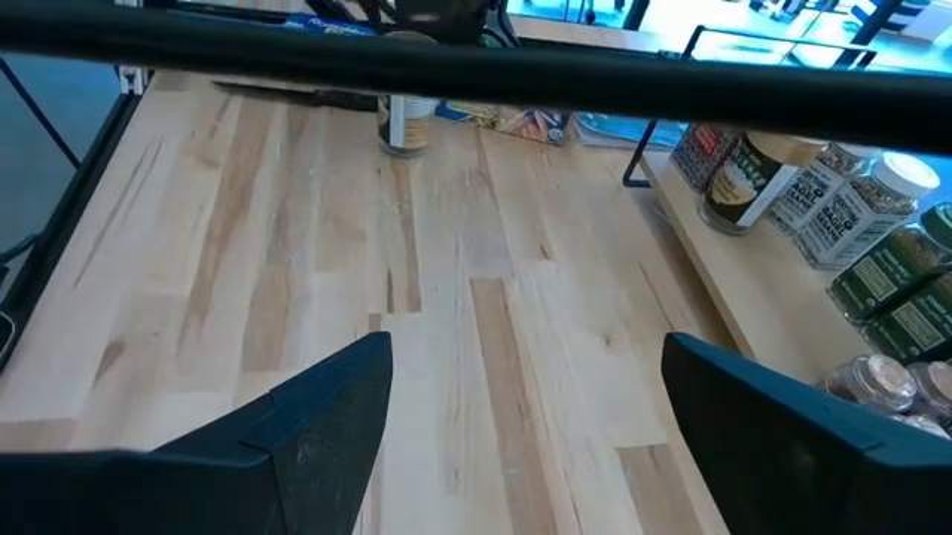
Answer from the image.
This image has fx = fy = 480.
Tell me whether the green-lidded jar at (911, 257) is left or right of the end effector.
right
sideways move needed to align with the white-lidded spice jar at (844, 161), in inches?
11.9 to the right
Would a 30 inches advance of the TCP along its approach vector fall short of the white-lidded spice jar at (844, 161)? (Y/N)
N
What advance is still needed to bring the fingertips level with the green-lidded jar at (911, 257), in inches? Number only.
10.0
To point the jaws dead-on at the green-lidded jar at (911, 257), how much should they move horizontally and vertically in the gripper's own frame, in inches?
12.5 to the right, then 2.5 down
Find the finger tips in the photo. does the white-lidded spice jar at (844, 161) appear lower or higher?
higher
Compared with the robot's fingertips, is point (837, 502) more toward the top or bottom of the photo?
bottom
